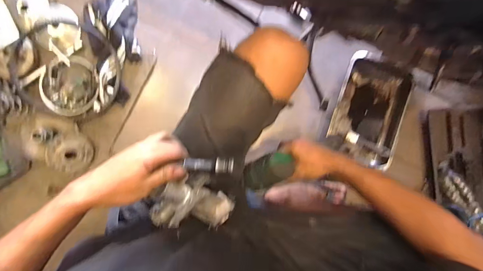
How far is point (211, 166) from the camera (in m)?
0.37
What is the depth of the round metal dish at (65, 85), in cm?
76.4
